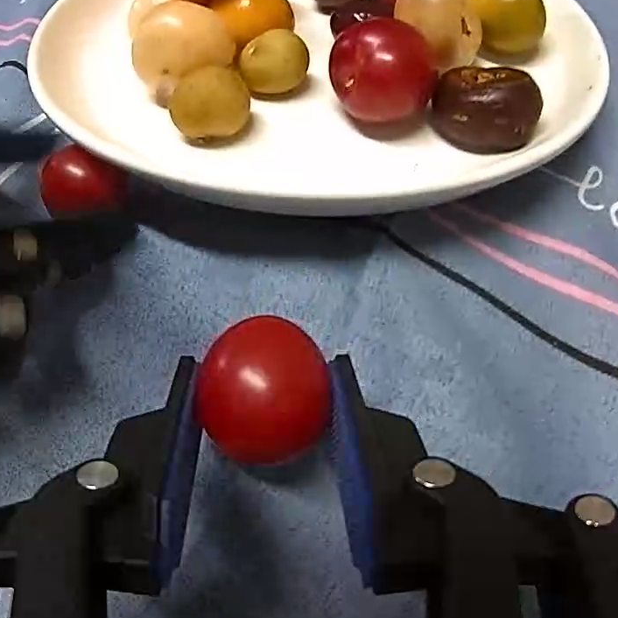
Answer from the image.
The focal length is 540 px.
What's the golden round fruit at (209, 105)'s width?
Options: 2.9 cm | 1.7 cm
2.9 cm
